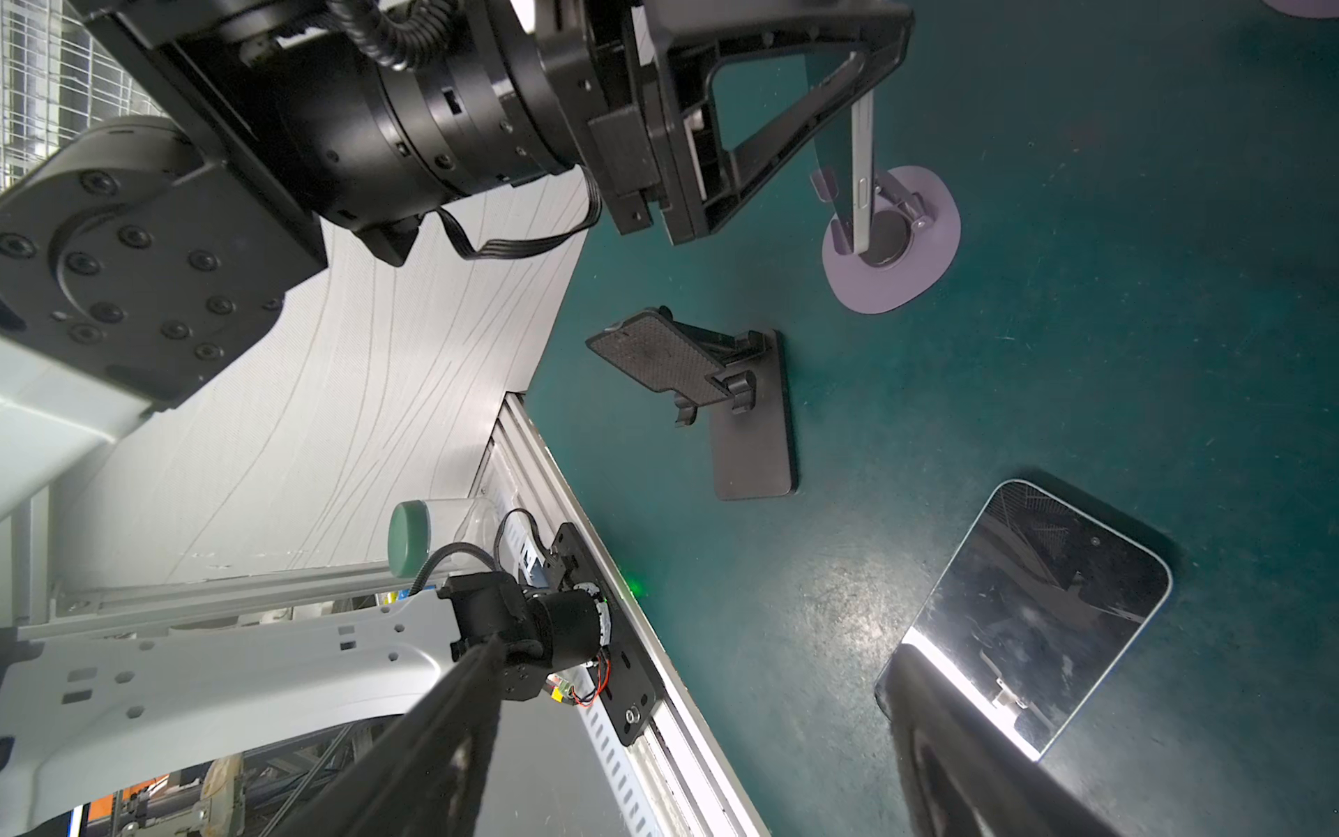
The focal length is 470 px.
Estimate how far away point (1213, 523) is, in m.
0.192
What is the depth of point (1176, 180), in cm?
20.9
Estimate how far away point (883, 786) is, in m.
0.269
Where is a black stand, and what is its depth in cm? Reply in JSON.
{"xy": [718, 370], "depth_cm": 29.7}
